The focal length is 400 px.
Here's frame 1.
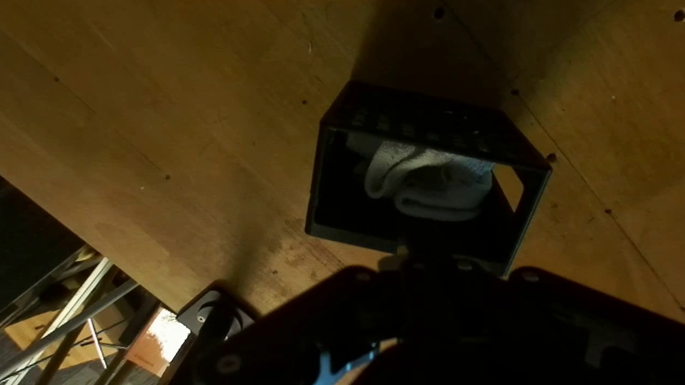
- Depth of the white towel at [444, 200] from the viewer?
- 237 mm
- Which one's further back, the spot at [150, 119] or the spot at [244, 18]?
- The spot at [150, 119]
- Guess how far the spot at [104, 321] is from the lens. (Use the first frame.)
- 1583 mm
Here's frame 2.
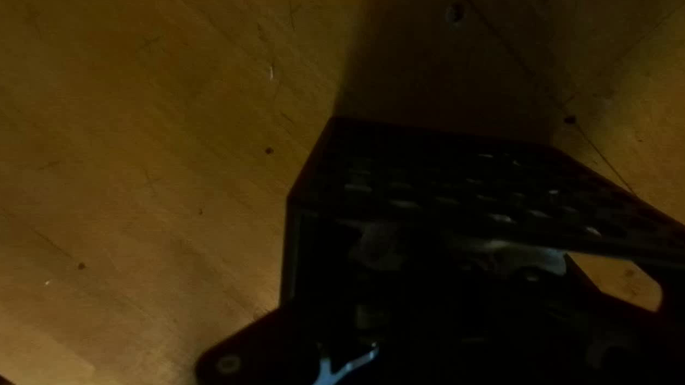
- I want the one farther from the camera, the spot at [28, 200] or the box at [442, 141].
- The spot at [28, 200]
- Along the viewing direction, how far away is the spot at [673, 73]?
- 214 mm
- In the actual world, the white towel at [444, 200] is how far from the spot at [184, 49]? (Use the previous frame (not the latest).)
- 267 mm
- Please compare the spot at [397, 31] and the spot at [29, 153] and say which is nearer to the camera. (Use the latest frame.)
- The spot at [397, 31]
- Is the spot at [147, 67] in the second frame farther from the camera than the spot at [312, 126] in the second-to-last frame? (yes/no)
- No
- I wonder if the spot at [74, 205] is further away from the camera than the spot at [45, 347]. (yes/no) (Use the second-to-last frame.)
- No
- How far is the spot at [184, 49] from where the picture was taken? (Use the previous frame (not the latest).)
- 355 mm
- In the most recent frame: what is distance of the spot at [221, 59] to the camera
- 232 mm
